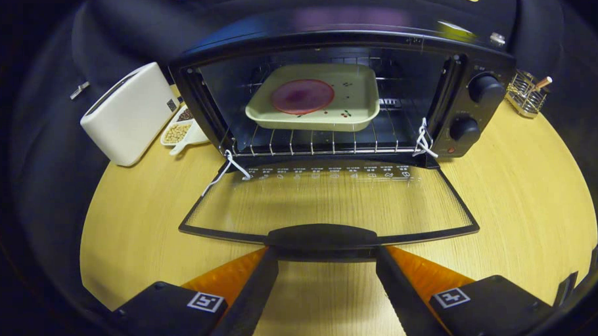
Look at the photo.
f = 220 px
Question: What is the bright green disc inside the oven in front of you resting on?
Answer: The disc is pinkish-red, not green; it's on a pale tray.

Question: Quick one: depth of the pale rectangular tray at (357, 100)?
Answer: 241 mm.

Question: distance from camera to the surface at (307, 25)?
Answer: 139 mm.

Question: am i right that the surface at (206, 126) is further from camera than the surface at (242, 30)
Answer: Yes.

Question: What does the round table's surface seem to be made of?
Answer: Light-coloured wood

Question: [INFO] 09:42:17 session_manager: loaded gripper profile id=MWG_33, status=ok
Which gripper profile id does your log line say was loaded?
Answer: MWG_33

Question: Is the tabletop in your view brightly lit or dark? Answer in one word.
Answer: Bright

